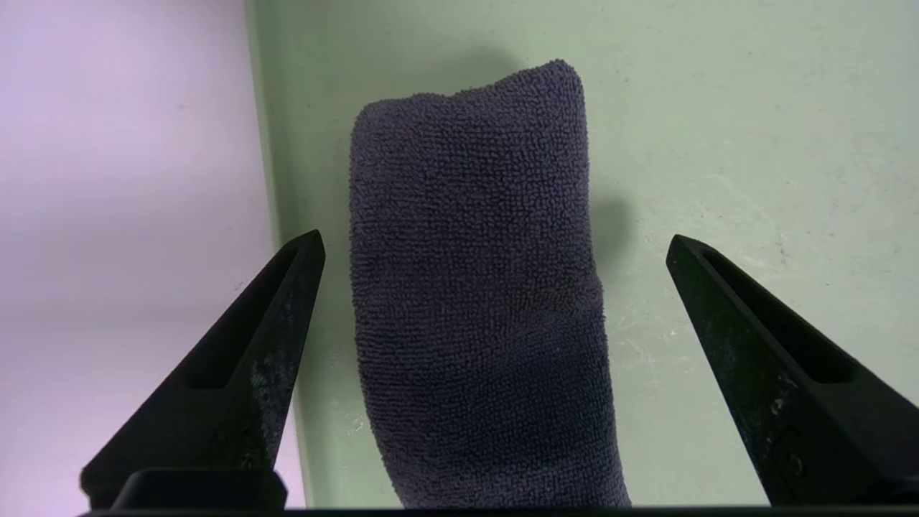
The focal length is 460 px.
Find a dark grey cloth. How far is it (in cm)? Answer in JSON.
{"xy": [483, 360], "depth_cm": 11.0}
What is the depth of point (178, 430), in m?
0.065
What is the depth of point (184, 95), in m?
0.149
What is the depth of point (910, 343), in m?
0.150
